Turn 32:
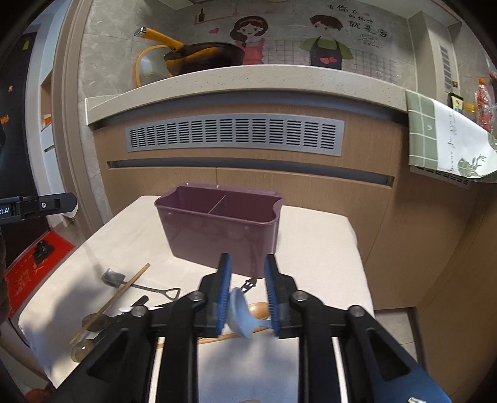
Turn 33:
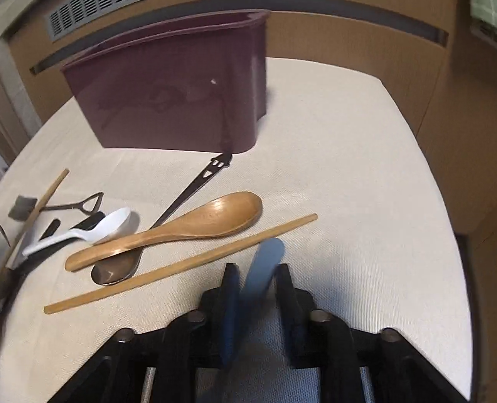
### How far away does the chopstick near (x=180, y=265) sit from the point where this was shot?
About 13.3 centimetres.

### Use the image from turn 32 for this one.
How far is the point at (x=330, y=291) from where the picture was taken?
About 24.5 centimetres.

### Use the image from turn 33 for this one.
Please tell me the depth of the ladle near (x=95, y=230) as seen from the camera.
About 14.9 centimetres.

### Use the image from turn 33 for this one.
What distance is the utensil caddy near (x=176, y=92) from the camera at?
About 15.3 centimetres.

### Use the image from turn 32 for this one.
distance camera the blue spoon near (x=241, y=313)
About 10.4 centimetres.

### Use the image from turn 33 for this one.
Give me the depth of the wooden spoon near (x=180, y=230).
About 14.3 centimetres.

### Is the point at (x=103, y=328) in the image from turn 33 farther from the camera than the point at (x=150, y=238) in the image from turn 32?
No.

